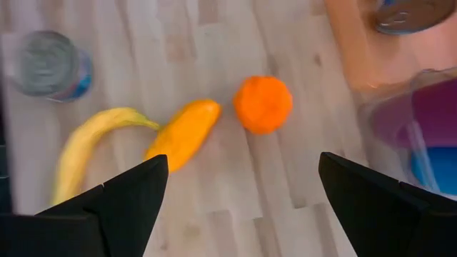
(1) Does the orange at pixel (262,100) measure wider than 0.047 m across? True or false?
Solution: true
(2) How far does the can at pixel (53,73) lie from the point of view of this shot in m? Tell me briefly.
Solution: The can at pixel (53,73) sits about 0.286 m away.
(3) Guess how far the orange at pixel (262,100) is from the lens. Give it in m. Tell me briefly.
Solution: Estimated at 0.275 m.
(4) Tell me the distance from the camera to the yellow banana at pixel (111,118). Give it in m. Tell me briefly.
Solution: Estimated at 0.290 m.
